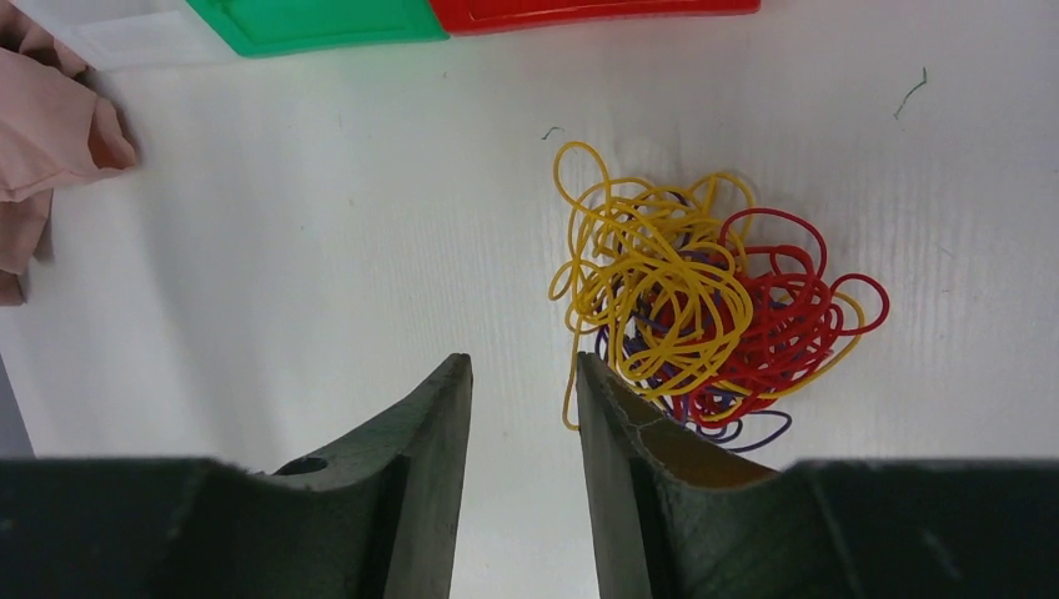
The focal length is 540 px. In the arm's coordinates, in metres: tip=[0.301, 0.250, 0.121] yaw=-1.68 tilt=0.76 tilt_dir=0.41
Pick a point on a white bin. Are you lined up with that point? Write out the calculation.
White bin: pixel (123, 34)
Spot straight below the gripper: (604, 301)
Error right in the image ≈ -0.267 m
Error up in the image ≈ 0.122 m
Image right, in the arm's axes = (cos(yaw), sin(yaw)) = (cos(-1.68), sin(-1.68)) = (-0.109, -0.994)
Image up, in the arm's axes = (-sin(yaw), cos(yaw)) = (0.994, -0.109)
Move = error right × image right + error up × image up = -0.267 × (-0.109, -0.994) + 0.122 × (0.994, -0.109) = (0.150, 0.252) m
New position = tip + move = (0.301, 0.250) + (0.150, 0.252) = (0.451, 0.502) m
Length of the move = √(0.150² + 0.252²) = 0.293 m
Lined up (within 0.02 m)? 0.293 ≥ 0.02, so no
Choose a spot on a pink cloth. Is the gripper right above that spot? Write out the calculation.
Pink cloth: pixel (64, 144)
Spot straight below the gripper: (604, 301)
Error right in the image ≈ -0.348 m
Error up in the image ≈ 0.067 m
Image right, in the arm's axes = (cos(yaw), sin(yaw)) = (cos(-1.68), sin(-1.68)) = (-0.109, -0.994)
Image up, in the arm's axes = (-sin(yaw), cos(yaw)) = (0.994, -0.109)
Move = error right × image right + error up × image up = -0.348 × (-0.109, -0.994) + 0.067 × (0.994, -0.109) = (0.105, 0.339) m
New position = tip + move = (0.301, 0.250) + (0.105, 0.339) = (0.406, 0.589) m
Length of the move = √(0.105² + 0.339²) = 0.355 m
Lined up (within 0.02 m)? 0.355 ≥ 0.02, so no
